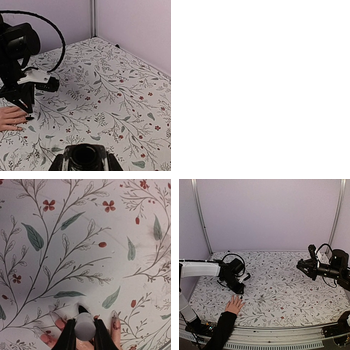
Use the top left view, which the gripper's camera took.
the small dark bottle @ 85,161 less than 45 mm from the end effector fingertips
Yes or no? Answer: yes
